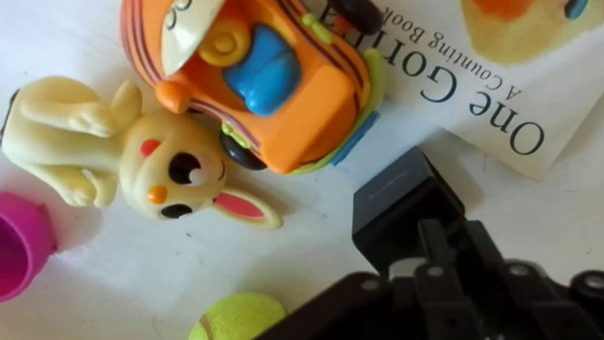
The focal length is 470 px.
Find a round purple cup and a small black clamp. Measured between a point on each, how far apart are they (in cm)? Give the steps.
Round purple cup: at (39, 227), depth ≈ 25.0 cm
Small black clamp: at (398, 196), depth ≈ 21.1 cm
Difference across the image ≈ 19.1 cm
Depth difference = 25.0 − 21.1 = 3.9 cm
Total distance = √(difference across the image² + depth difference²) = √(19.1² + 3.9²) = 19.5 cm
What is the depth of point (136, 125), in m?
0.220
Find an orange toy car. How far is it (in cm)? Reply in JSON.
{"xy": [300, 100], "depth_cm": 17.9}
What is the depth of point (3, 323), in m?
0.287
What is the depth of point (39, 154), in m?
0.204
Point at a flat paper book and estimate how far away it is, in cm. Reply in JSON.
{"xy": [506, 43], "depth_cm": 23.0}
